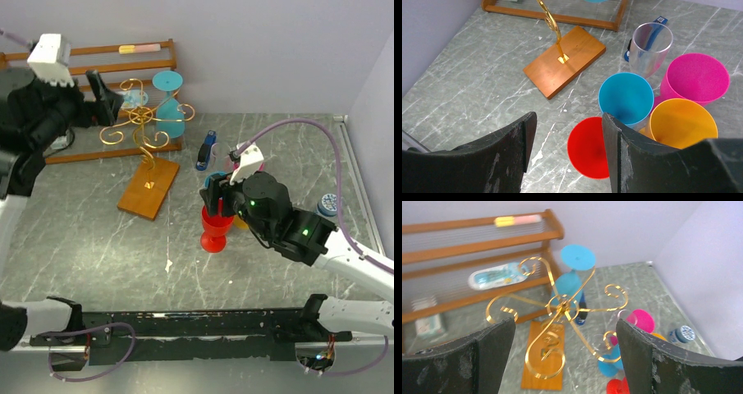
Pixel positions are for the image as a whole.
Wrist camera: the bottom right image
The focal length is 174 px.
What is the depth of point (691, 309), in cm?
81.4
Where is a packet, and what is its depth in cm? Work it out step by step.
Location: (496, 276)
Endpoints: (468, 283), (519, 271)
Apparent span = sqrt((519 - 468)^2 + (283 - 271)^2) = 52 px
Actual span: about 14.4 cm
Distance from the camera = focal length * actual span / apparent span = 174 * 14.4 / 52 = 48.2 cm
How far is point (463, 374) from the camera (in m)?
0.078
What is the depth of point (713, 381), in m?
0.050
